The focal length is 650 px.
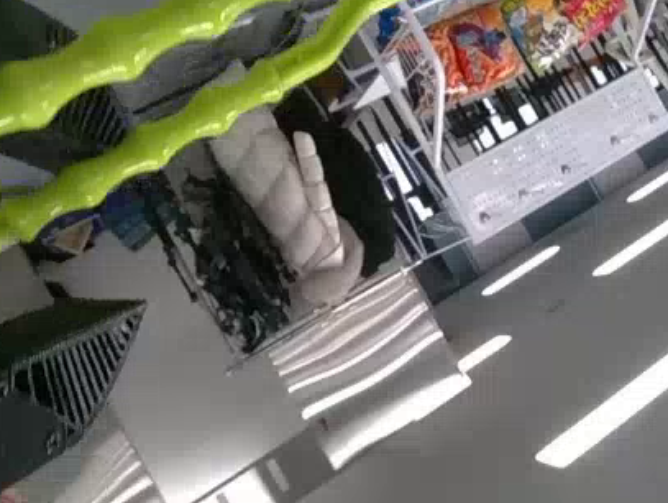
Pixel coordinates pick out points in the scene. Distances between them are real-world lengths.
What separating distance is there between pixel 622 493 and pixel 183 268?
2.428 metres

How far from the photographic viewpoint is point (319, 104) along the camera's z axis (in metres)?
3.813

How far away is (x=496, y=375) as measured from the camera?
4.958 metres

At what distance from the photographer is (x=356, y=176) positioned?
3.379 meters

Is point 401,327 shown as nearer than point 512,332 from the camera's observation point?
Yes

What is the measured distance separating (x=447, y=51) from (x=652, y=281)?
4.082 meters

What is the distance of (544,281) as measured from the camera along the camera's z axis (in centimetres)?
691.7

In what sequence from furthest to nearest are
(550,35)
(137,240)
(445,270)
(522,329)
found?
(445,270) → (522,329) → (137,240) → (550,35)

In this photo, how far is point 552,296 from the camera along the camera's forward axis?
6.157m

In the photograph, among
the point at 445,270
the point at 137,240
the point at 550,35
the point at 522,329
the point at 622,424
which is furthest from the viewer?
the point at 445,270

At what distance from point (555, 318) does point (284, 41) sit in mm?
3345

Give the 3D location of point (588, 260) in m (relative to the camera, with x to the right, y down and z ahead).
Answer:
(2.640, 0.094, 6.645)

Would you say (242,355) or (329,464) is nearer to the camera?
(242,355)

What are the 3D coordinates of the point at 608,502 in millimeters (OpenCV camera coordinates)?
(1143, 1044, 2674)

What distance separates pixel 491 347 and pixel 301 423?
2319 millimetres

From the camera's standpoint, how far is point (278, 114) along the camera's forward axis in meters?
3.611

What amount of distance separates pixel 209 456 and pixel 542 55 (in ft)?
10.003

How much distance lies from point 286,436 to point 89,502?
1.154 meters

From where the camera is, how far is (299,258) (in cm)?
351.0

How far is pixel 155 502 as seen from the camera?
145.26 inches

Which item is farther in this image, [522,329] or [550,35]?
[522,329]

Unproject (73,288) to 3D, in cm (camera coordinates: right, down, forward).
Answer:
(-178.9, 25.3, 444.2)

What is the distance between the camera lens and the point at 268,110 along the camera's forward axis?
136.71 inches
